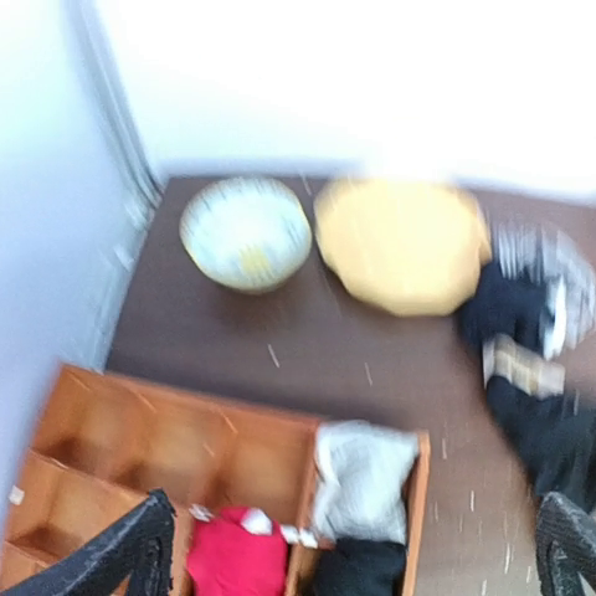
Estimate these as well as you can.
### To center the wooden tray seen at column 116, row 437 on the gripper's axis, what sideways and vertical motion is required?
Left: 22.5 centimetres, then down: 16.6 centimetres.

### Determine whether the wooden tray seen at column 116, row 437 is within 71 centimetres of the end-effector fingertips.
Yes.

